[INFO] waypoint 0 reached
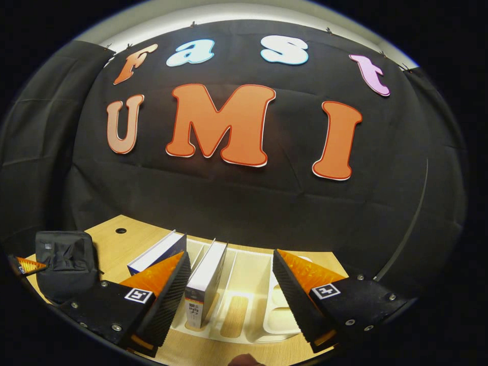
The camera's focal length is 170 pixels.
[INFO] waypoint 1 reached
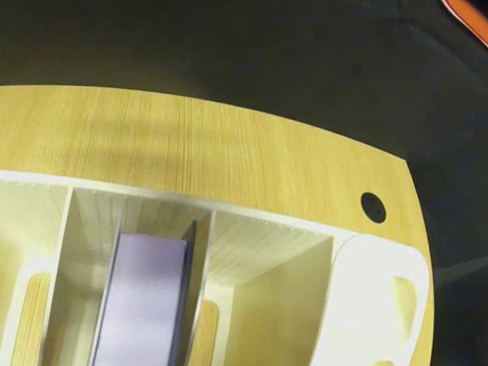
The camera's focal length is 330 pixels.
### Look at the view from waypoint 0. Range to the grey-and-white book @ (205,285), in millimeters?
161 mm

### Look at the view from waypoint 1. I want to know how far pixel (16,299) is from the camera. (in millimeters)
245 mm

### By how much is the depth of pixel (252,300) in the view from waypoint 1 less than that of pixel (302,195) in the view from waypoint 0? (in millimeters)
228 mm

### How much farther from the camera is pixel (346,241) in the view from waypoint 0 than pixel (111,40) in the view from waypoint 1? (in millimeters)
221 mm

